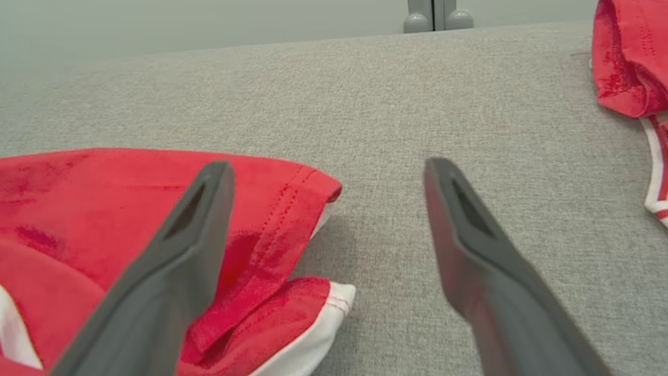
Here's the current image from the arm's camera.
1. Could you tell me how far apart pixel x=380, y=157 and pixel x=80, y=218 really are? Measure in centimeters. Leave out the unit.
16.0
2. Could you tell me how far apart pixel x=54, y=276 and pixel x=162, y=7 really are? Measure in centimeters. Leave out the unit.
75.5
3. Could you tell me how far apart pixel x=340, y=279 and pixel x=76, y=115 really are? Measure in centimeters. Leave out the unit.
29.4
4. Which is further into the scene, pixel x=546, y=341 or pixel x=340, y=279?
pixel x=340, y=279
5. What's the range from the camera to pixel x=76, y=115? Measure in centimeters. Leave out the unit.
39.2
